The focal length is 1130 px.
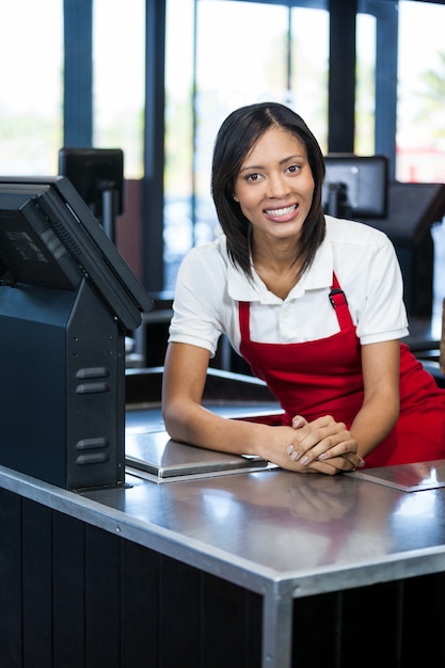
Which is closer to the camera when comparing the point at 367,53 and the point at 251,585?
the point at 251,585

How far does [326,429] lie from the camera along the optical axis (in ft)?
6.21

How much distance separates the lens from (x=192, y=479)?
1.85m

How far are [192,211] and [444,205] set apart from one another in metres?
2.66

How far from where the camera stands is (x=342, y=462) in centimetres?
188

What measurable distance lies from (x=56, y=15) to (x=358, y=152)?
281 centimetres

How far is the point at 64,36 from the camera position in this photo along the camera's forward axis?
768 centimetres

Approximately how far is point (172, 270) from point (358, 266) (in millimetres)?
6278

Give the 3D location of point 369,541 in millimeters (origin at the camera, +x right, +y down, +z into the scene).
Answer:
(191, 270, 1463)

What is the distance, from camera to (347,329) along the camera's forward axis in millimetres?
2170

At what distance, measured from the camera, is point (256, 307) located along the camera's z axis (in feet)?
7.27

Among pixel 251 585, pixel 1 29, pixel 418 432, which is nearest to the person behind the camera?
pixel 251 585

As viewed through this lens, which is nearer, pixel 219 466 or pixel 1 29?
pixel 219 466

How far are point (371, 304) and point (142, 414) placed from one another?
3.22 ft

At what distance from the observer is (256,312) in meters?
2.22

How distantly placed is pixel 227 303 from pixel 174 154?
6.23m

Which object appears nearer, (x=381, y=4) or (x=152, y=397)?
(x=152, y=397)

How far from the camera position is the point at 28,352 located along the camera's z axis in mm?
1842

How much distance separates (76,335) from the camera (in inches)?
68.7

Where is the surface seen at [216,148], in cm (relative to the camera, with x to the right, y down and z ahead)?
(-1, -36, 216)

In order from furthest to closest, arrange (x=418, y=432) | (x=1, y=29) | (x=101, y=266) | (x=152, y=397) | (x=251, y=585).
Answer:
(x=1, y=29), (x=152, y=397), (x=418, y=432), (x=101, y=266), (x=251, y=585)

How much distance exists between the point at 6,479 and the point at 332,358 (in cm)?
71

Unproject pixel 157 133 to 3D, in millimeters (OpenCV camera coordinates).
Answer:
(-473, -1453, 8172)
